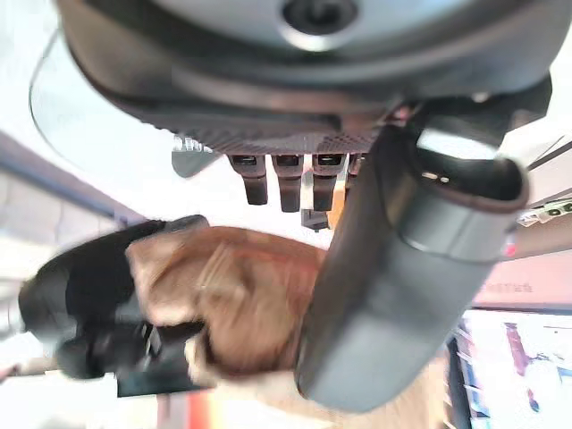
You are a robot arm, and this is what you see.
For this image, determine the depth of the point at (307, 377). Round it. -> 11 cm.
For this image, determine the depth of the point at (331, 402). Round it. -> 11 cm.
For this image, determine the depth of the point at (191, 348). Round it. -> 17 cm.
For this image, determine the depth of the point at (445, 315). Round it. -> 7 cm.
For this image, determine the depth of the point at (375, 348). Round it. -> 8 cm.
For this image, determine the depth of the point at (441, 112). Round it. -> 6 cm.
